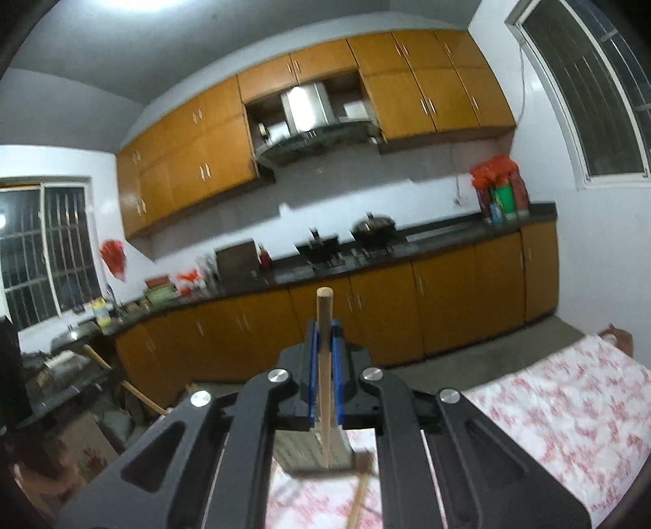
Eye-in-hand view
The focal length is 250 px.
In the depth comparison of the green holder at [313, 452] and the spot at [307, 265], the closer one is the green holder at [313, 452].
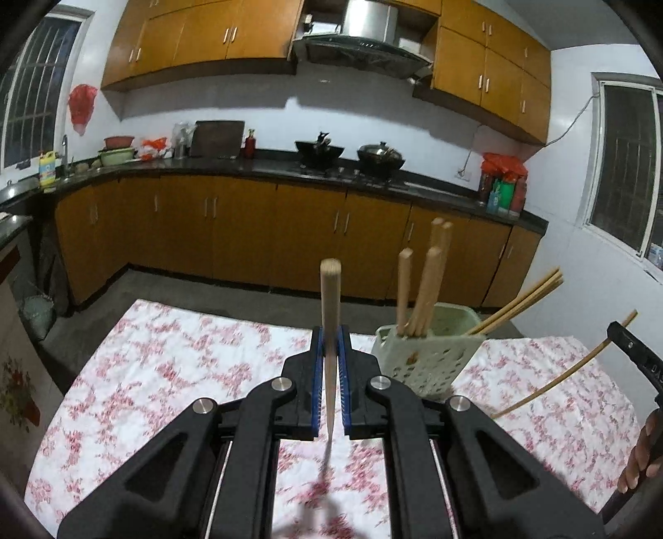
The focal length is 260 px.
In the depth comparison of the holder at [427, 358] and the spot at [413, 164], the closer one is the holder at [427, 358].
